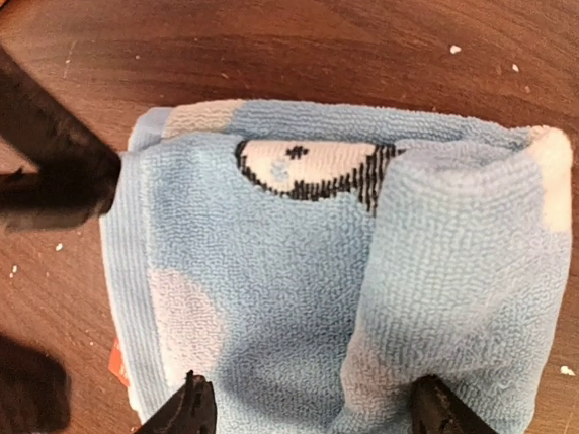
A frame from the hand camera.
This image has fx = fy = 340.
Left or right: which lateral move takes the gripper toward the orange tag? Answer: left
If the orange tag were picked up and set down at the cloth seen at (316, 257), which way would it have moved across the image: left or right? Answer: right
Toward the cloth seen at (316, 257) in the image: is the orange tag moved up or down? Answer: up
